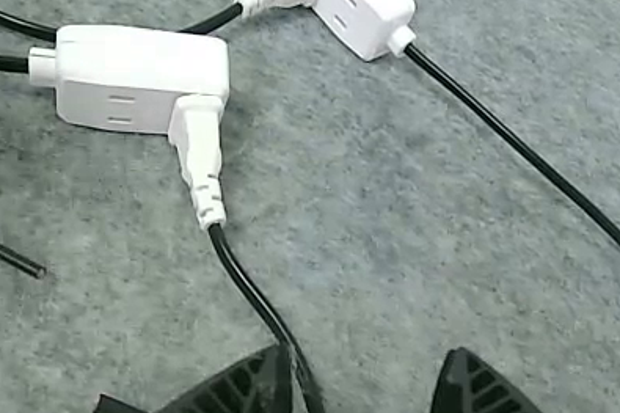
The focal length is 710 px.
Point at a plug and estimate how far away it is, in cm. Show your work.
Location: (198, 140)
Endpoints: (194, 94), (198, 223)
Size in the image = √((198 - 194)² + (223 - 94)²) = 129 px
Actual size ≈ 3.8 cm
Depth = focal length · actual size / size in the image = 710 · 3.8 / 129 = 20.9 cm
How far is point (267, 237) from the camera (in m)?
0.222
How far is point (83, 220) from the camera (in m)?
0.201
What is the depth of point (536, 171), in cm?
28.8
